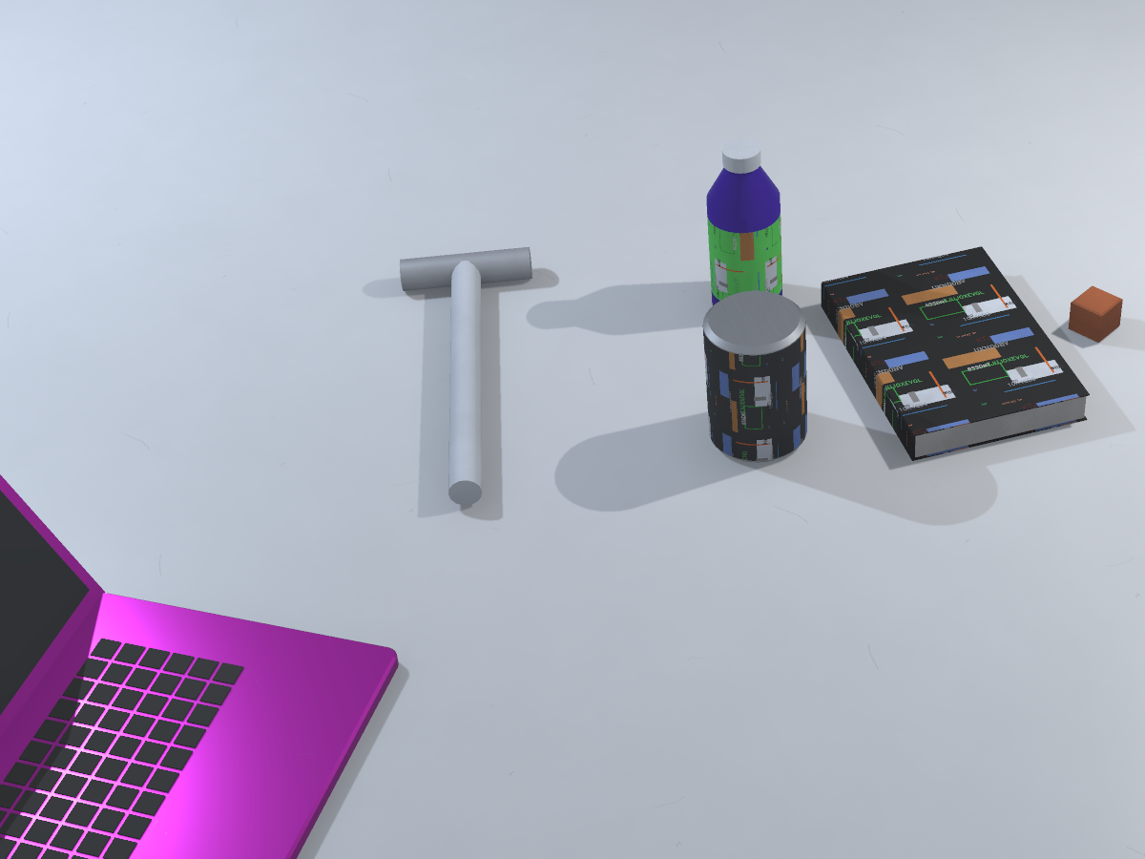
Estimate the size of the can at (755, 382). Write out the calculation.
Physical size ~ 12.6 cm
Endpoints: (754, 291), (756, 461)
Size in pixels = sqrt((756 - 754)**2 + (461 - 291)**2) = 170 px
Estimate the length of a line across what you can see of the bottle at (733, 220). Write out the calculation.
Physical size ~ 5.6 cm
Endpoints: (708, 222), (780, 219)
Size in pixels = sqrt((780 - 708)**2 + (222 - 219)**2) = 72 px
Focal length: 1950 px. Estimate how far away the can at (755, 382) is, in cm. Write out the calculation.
Depth = focal length * physical size / size in pixels = 1950 * 12.6 / 170 = 144.5 cm
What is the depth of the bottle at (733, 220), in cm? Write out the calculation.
Depth = focal length * physical size / size in pixels = 1950 * 5.6 / 72 = 151.7 cm
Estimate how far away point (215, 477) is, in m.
1.495
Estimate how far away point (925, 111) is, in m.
1.801
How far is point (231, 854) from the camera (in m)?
1.203
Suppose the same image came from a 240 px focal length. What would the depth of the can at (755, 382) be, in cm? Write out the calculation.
Depth = focal length * physical size / size in pixels = 240 * 12.6 / 170 = 17.8 cm
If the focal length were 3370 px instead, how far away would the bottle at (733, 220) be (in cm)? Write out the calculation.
Depth = focal length * physical size / size in pixels = 3370 * 5.6 / 72 = 262.1 cm
